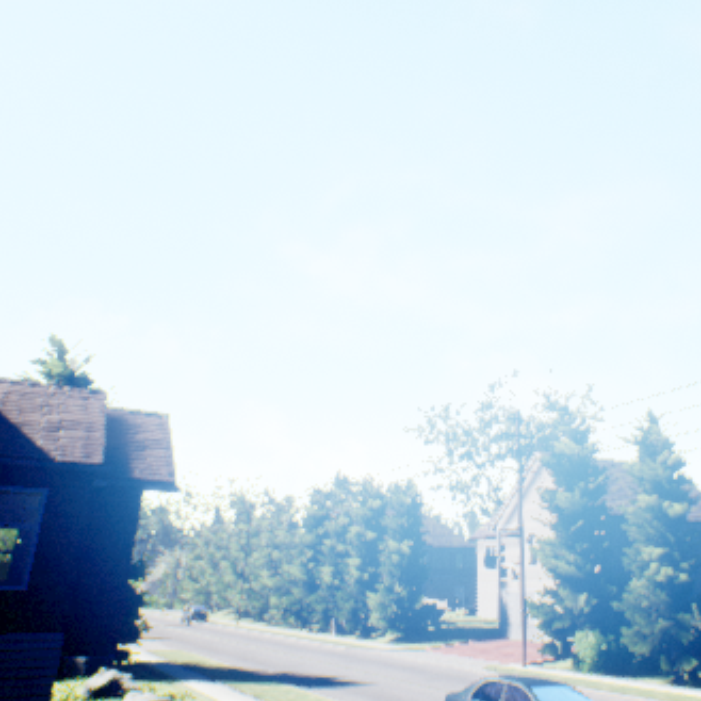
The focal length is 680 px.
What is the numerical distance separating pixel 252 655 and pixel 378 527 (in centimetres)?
1595

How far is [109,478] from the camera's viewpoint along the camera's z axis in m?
16.8

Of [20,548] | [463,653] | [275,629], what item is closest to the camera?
[20,548]

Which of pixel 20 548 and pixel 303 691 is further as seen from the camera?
pixel 303 691

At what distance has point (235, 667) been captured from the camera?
3189cm

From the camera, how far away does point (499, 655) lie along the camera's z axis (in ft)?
120

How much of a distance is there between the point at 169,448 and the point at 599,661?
828 inches

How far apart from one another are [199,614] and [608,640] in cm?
5429

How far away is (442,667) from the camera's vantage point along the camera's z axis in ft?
104

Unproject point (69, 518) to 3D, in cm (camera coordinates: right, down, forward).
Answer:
(-591, 363, 1619)

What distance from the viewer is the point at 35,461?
15.8m

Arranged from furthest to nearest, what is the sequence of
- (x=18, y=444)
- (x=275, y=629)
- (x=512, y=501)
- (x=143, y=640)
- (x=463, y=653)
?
(x=275, y=629) > (x=143, y=640) > (x=512, y=501) > (x=463, y=653) > (x=18, y=444)

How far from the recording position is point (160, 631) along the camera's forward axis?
60331 millimetres

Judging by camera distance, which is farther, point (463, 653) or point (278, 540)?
point (278, 540)

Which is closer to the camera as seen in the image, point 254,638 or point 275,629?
point 254,638

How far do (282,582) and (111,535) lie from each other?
2063 inches

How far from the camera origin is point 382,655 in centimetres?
3808

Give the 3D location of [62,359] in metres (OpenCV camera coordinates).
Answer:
(-13.41, 0.34, 35.54)

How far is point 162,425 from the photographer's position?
19574mm

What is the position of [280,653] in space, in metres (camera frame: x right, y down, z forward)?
(-3.50, 16.89, 40.02)

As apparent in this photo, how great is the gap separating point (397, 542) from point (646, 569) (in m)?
22.9

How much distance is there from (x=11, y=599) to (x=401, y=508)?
1396 inches

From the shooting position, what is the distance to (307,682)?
2752cm
